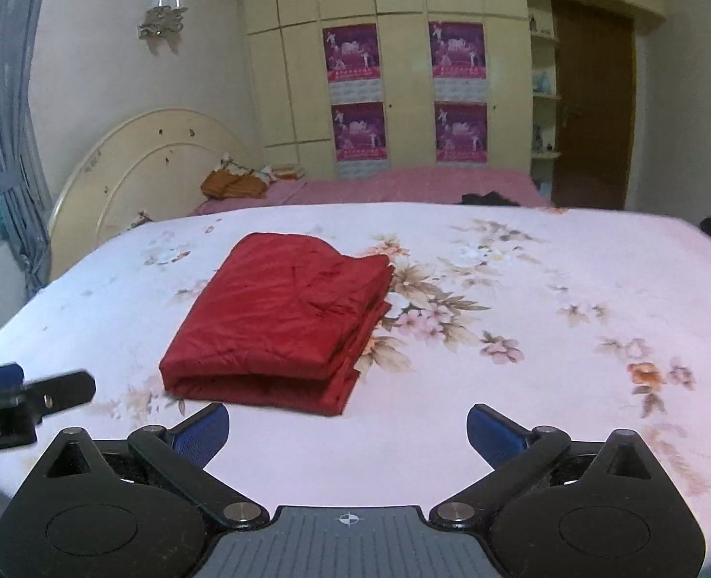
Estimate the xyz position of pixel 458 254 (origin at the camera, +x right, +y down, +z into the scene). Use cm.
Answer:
(19.3, -6.6, 66.6)

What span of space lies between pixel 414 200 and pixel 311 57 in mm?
1568

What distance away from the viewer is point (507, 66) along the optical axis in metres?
2.147

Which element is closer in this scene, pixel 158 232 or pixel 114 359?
pixel 114 359

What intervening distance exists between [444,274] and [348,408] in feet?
1.055

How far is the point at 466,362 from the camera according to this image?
41.7 centimetres

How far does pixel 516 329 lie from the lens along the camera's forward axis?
0.465 metres

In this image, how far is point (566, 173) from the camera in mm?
2830

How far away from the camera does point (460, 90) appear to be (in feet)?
7.631

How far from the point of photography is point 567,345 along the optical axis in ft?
1.398

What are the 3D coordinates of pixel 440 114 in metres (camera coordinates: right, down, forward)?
(0.628, -1.310, 2.454)

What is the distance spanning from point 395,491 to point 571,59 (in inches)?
136.60

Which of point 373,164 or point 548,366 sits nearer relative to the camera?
point 548,366

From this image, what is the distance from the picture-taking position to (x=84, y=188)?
1.117 meters

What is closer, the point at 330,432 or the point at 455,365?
the point at 330,432

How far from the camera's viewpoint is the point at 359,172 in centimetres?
279.5

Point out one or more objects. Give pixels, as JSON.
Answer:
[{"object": "curtain", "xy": [3, 143]}]

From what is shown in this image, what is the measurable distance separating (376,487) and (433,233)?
0.569 m
